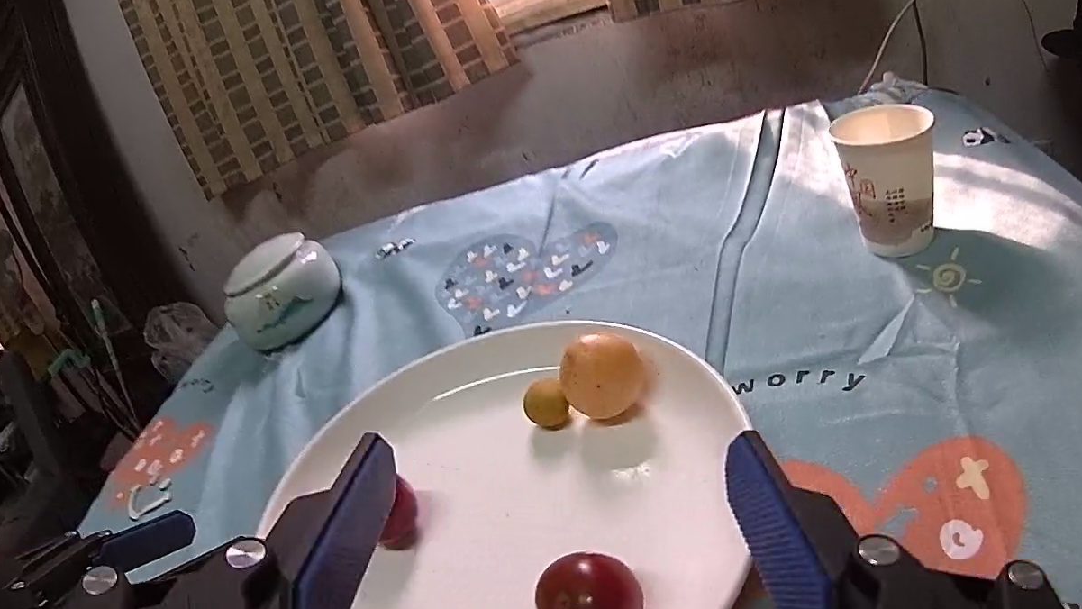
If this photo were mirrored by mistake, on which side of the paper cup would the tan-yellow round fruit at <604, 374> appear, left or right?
right
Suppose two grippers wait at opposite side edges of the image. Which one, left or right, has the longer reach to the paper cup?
left
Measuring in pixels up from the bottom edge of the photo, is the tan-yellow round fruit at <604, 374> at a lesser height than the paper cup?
yes
